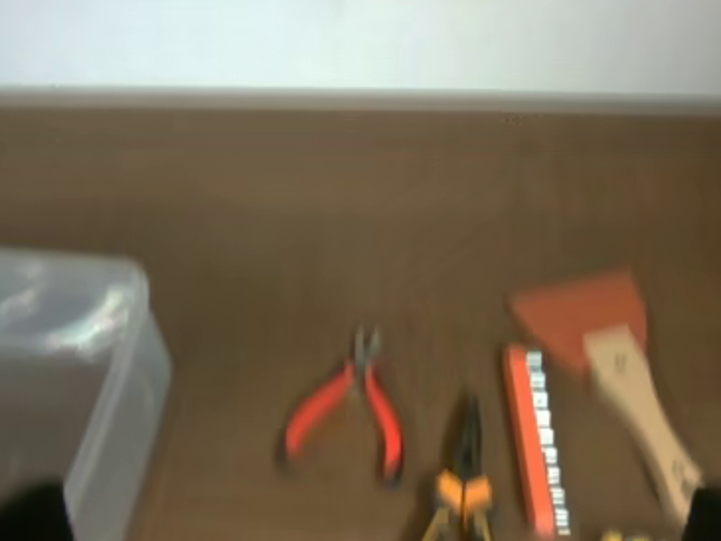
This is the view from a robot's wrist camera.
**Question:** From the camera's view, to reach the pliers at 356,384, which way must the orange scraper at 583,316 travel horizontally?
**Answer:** left

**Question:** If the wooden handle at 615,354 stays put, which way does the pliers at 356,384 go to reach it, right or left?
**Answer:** right

